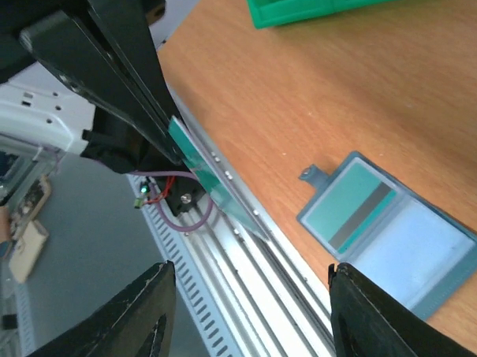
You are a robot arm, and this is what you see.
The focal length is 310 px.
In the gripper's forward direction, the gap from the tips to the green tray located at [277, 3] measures 40.1 centimetres.
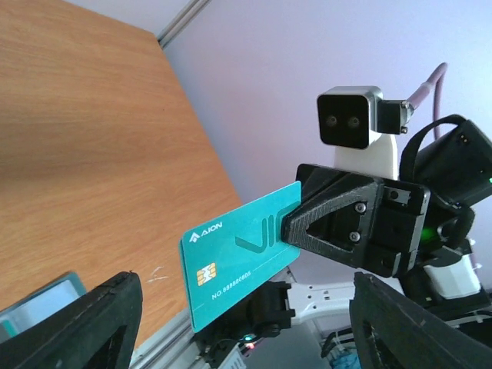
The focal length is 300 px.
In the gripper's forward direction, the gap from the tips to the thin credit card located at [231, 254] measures 4.8 centimetres.
